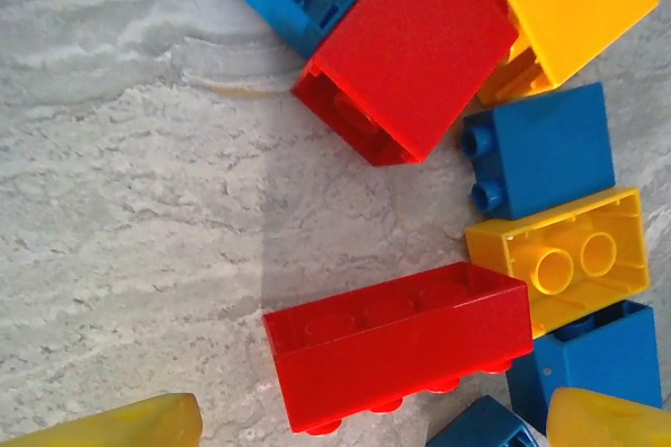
<question>Which direction, right or left as seen in the image, should the red lego at (356, 350) be nudged to get it closer to the blue brick at (538, 152)?</question>
<answer>Right.</answer>
<question>If the blue brick at (538, 152) were turned to face the red lego at (356, 350), would it be facing to the left or right in the photo?</question>
<answer>Left.</answer>
